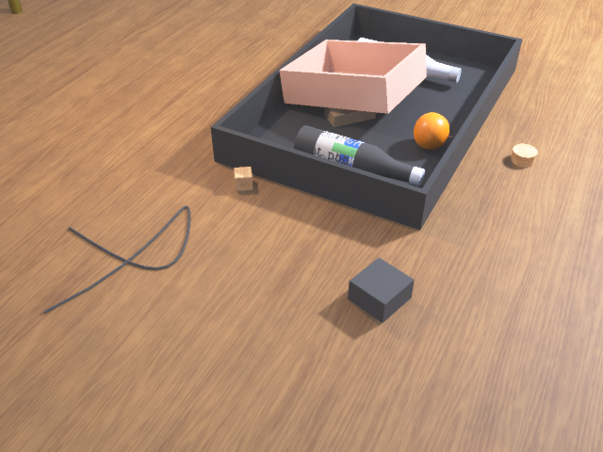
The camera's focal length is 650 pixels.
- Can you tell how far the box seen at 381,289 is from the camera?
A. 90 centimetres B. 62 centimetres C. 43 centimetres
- A
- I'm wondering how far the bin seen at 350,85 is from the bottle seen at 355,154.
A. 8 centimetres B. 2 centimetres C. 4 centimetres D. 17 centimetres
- D
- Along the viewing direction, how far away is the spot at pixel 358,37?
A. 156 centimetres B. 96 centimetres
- A
